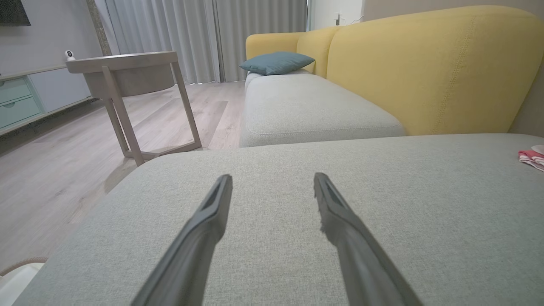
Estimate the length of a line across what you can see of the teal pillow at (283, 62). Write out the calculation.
Real size ~ 66.2 cm
Endpoints: (239, 65), (314, 60)
Size in pixels = sqrt((314 - 239)**2 + (65 - 60)**2) = 75 px
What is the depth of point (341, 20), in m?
1.970
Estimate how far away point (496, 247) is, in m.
0.223
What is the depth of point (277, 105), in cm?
80.8
